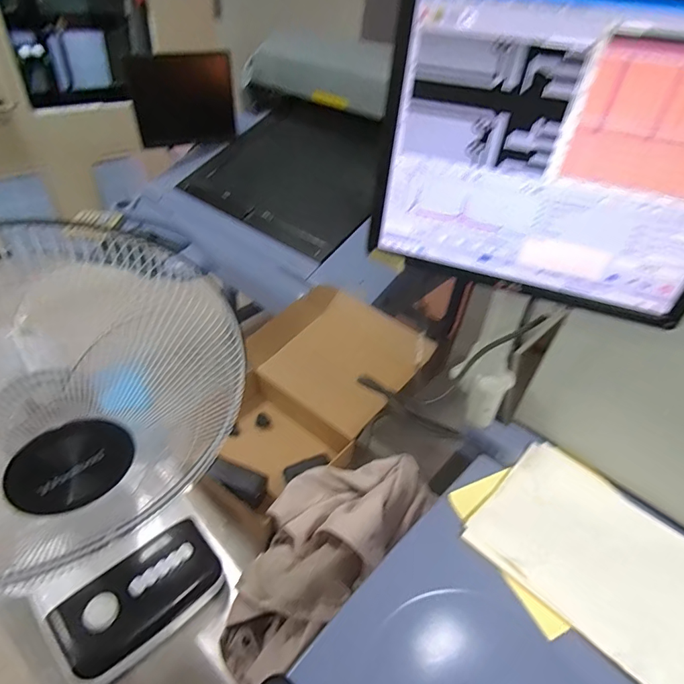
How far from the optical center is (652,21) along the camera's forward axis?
0.38 meters

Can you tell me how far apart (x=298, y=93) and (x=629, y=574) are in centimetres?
186.9

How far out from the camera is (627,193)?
0.45 m

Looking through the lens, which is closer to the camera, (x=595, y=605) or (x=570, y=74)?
(x=570, y=74)

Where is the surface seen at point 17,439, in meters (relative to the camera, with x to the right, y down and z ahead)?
(-0.348, 0.104, 0.464)

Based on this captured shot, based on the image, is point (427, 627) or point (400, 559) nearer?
point (427, 627)

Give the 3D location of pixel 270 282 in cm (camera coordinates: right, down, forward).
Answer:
(-33.3, -27.4, 204.9)

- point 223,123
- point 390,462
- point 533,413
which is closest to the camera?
point 533,413

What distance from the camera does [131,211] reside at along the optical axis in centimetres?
163.0

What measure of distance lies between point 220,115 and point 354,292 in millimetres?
999

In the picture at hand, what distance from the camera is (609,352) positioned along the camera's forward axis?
25.52 inches

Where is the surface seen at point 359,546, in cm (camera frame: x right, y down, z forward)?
(2.7, 31.9, 68.5)

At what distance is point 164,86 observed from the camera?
1.55 meters

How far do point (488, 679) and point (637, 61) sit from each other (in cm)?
63.3

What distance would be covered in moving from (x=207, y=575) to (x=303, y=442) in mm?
363

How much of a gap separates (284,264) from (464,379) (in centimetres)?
141.2

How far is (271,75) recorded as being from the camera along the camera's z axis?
5.770 ft

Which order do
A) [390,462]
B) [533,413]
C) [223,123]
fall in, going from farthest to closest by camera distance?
[223,123]
[390,462]
[533,413]

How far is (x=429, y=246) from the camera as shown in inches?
22.05

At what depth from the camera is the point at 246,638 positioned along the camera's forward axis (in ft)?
2.26

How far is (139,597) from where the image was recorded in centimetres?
68.7

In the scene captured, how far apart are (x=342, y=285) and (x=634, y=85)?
2.964 ft
